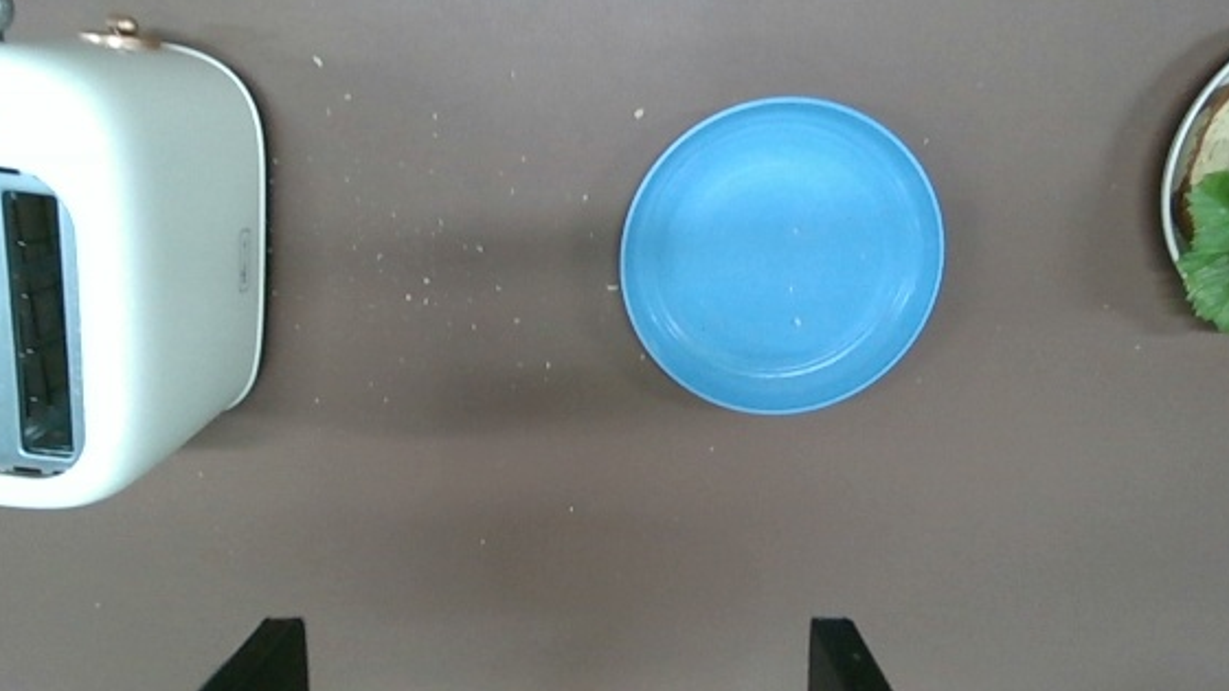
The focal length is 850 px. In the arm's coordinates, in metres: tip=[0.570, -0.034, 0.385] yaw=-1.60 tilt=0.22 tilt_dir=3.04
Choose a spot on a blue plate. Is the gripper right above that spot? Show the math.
Blue plate: at (786, 229)
Going straight down, the gripper lands at: (608, 224)
Gap right in the image: about 0.112 m
Gap up in the image: about -0.004 m
Image right, in the arm's axes = (cos(yaw), sin(yaw)) = (cos(-1.60), sin(-1.60)) = (-0.029, -1.000)
Image up, in the arm's axes = (-sin(yaw), cos(yaw)) = (1.000, -0.029)
Move = gap right * image right + gap up * image up = 0.112 * (-0.029, -1.000) + (-0.004) * (1.000, -0.029) = (-0.007, -0.112) m
Goal = tip + move = (0.570, -0.034) + (-0.007, -0.112) = (0.563, -0.146) m
Length of the move = sqrt((-0.007)^2 + (-0.112)^2) = 0.112 m
Lined up (within 0.02 m)? 0.112 >= 0.02, so no
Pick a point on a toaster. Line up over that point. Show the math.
Toaster: at (88, 172)
Going straight down, the gripper lands at: (608, 224)
Gap right in the image: about -0.222 m
Gap up in the image: about 0.061 m
Image right, in the arm's axes = (cos(yaw), sin(yaw)) = (cos(-1.60), sin(-1.60)) = (-0.029, -1.000)
Image up, in the arm's axes = (-sin(yaw), cos(yaw)) = (1.000, -0.029)
Move = gap right * image right + gap up * image up = -0.222 * (-0.029, -1.000) + 0.061 * (1.000, -0.029) = (0.067, 0.220) m
Goal = tip + move = (0.570, -0.034) + (0.067, 0.220) = (0.637, 0.186) m
Length of the move = sqrt(0.067^2 + 0.220^2) = 0.230 m
Lined up to begin with (within 0.02 m)? 0.230 >= 0.02, so no
